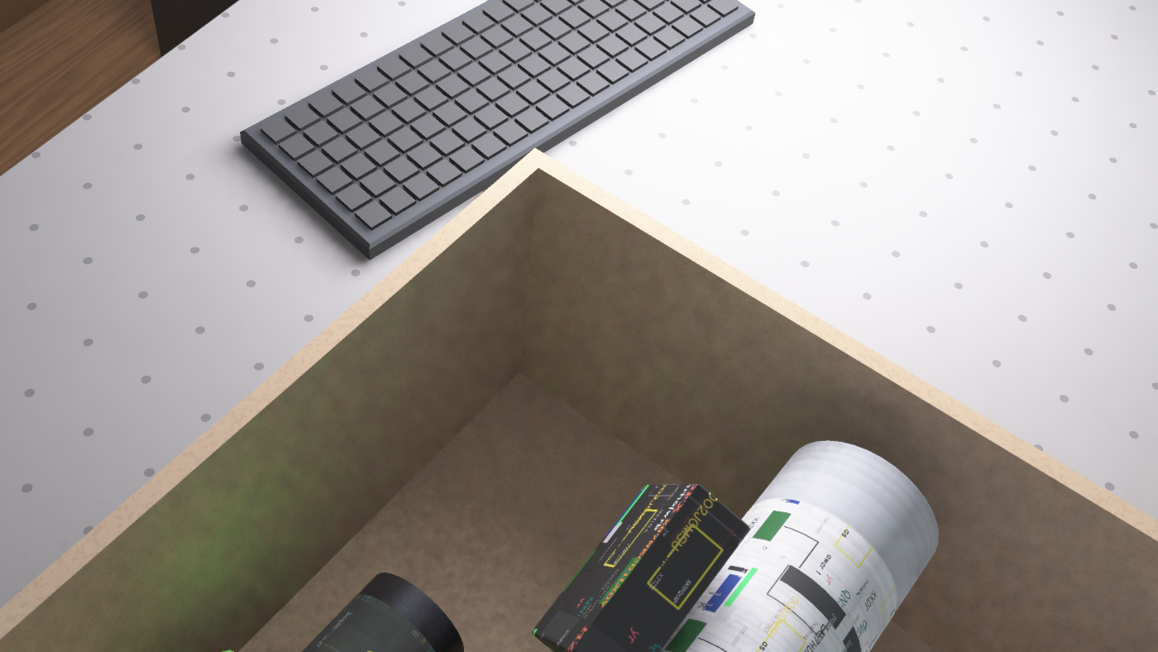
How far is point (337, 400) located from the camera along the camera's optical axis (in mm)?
624

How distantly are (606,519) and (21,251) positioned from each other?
386mm

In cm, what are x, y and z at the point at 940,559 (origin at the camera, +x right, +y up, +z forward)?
(17.4, -11.2, 66.6)

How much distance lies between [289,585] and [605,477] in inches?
7.08

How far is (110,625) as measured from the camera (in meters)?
0.561

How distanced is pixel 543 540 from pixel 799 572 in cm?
20.5

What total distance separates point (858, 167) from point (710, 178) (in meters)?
0.103

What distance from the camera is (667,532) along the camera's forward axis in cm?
53.2

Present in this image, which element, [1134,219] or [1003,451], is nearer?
[1003,451]

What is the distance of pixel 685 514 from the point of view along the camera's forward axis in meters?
0.535

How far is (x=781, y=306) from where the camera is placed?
24.81 inches

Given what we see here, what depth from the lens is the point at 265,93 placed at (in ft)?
3.049

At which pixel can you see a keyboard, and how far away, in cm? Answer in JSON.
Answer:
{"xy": [475, 104], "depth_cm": 91.6}

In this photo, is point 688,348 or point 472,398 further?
point 472,398

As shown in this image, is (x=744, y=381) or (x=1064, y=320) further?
(x=1064, y=320)

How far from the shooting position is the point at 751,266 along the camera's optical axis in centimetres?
87.2

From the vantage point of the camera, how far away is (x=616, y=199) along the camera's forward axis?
662mm

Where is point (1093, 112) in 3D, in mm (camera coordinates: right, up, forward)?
(368, 153, 994)
